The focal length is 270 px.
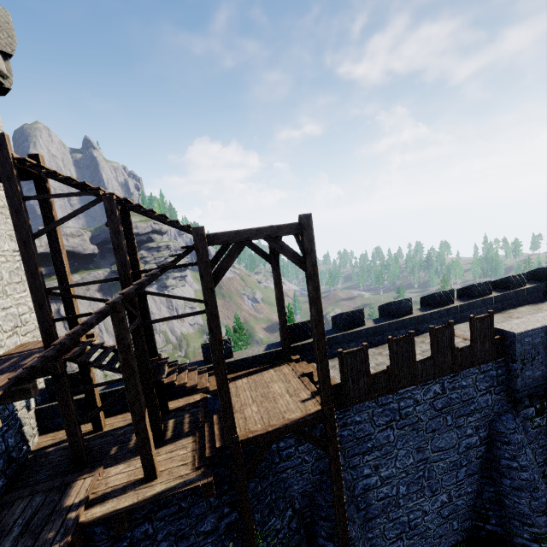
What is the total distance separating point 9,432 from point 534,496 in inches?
773

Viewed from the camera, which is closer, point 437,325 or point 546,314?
point 546,314

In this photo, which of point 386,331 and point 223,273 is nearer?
point 223,273

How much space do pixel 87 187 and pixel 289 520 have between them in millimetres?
12611

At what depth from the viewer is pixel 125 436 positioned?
9.66 metres

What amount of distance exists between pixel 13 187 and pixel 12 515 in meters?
8.59

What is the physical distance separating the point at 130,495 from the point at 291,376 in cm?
606

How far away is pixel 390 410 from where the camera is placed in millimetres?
10492

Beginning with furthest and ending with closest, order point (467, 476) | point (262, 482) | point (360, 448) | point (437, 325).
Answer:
point (437, 325), point (467, 476), point (360, 448), point (262, 482)

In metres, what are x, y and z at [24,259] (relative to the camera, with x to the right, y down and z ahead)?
(-7.02, -0.40, 7.70)

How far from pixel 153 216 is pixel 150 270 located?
5.58 ft

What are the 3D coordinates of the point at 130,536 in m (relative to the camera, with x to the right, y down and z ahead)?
(-3.75, 6.88, 7.16)

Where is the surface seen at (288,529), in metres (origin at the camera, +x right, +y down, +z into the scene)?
(0.51, 8.73, 9.33)

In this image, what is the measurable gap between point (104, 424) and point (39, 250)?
78.9 m

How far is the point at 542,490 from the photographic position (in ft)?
37.1

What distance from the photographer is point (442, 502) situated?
38.2 ft

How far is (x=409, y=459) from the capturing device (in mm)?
10961

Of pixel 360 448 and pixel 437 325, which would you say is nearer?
pixel 360 448

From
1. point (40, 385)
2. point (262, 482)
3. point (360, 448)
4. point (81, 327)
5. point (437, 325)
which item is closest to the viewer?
point (81, 327)

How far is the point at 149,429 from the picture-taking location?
7566 mm

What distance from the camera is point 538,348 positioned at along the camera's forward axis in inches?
460

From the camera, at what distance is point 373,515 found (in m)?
10.7

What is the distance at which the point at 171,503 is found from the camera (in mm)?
7586
